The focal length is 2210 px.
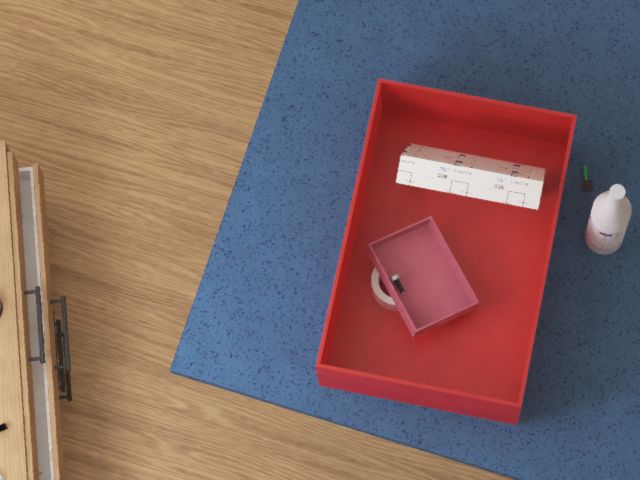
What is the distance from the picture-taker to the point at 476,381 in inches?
172.59

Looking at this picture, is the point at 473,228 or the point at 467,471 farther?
the point at 467,471

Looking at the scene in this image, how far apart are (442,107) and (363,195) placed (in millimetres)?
241

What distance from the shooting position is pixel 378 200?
449.7 cm

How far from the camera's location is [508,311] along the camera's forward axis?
4421 mm

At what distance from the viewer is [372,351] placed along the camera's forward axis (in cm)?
440.9

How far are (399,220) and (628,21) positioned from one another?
643 millimetres

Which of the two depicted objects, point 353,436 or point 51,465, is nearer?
point 51,465

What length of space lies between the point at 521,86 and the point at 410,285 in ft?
1.645

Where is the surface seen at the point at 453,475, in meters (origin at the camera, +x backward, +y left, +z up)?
(-5.069, -0.307, -0.541)

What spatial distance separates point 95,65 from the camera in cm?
538.6

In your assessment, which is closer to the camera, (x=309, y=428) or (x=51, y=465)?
(x=51, y=465)

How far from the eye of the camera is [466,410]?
4.327 metres

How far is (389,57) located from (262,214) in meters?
0.428

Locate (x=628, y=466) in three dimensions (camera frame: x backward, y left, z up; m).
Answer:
(-4.327, -0.605, -0.444)

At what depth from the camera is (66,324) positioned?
4842 mm

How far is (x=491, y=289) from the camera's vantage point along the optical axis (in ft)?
14.551
